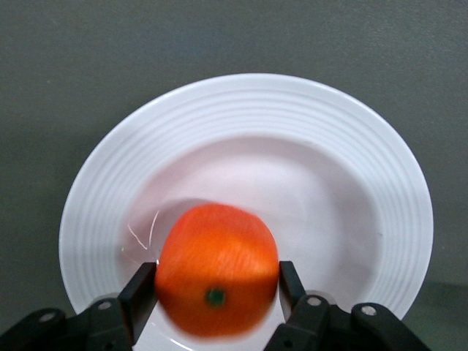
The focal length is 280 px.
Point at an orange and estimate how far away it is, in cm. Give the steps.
Position in the image: (216, 278)
Edges: (205, 337), (231, 206)
Apparent size = √((231 - 205)² + (337 - 206)²) = 134 px
Real size ≈ 6.7 cm
Distance = focal length · real size / apparent size = 280 · 6.7 / 134 = 14.0 cm
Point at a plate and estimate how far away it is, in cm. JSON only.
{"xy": [365, 153], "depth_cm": 15.4}
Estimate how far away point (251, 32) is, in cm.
15.5
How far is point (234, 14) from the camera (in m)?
0.153
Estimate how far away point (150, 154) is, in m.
0.150
